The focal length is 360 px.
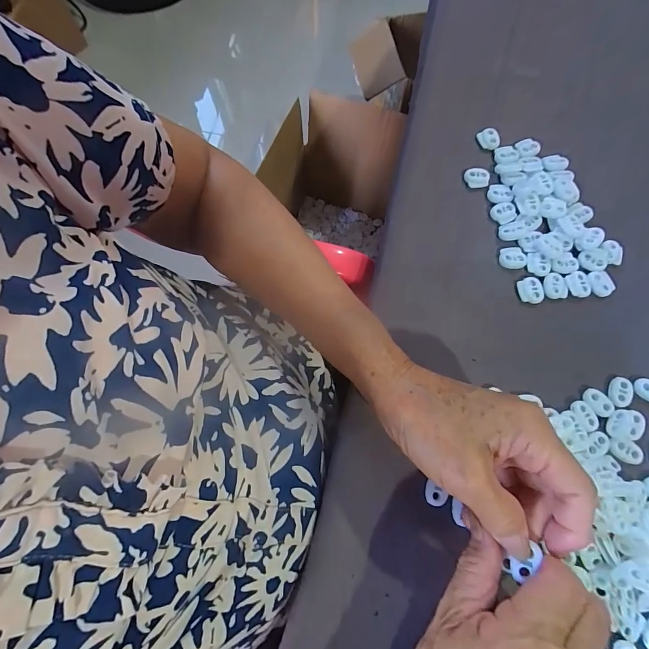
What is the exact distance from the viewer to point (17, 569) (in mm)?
134

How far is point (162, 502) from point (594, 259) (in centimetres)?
35.8

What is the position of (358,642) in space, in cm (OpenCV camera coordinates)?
(2.1, 19.7, 22.4)

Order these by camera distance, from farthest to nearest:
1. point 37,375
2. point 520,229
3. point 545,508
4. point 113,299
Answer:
point 520,229 → point 545,508 → point 113,299 → point 37,375

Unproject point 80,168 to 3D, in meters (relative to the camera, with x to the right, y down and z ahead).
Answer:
(-0.121, -0.077, 0.181)

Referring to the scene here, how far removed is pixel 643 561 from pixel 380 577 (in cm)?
16.5

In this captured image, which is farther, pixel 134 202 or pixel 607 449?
pixel 607 449

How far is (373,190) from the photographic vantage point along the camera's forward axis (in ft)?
2.802

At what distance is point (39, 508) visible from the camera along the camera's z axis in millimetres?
137

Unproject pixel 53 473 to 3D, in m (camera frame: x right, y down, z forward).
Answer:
(-0.101, 0.056, 0.135)

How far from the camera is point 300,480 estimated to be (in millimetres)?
251

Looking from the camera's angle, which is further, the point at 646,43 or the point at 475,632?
the point at 646,43

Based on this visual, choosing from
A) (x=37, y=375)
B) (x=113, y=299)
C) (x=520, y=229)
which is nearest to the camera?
(x=37, y=375)

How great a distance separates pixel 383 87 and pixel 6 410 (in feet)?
3.130

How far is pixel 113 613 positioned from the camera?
0.486ft

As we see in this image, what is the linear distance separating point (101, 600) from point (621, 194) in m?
0.902

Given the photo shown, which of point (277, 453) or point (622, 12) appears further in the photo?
point (622, 12)

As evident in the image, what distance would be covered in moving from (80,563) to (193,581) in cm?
7.1

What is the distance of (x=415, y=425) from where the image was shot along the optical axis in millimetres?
193

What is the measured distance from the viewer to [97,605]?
0.146 meters

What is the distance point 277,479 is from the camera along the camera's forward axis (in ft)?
0.780

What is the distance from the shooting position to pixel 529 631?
16.4 centimetres

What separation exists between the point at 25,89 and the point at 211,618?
0.959 feet
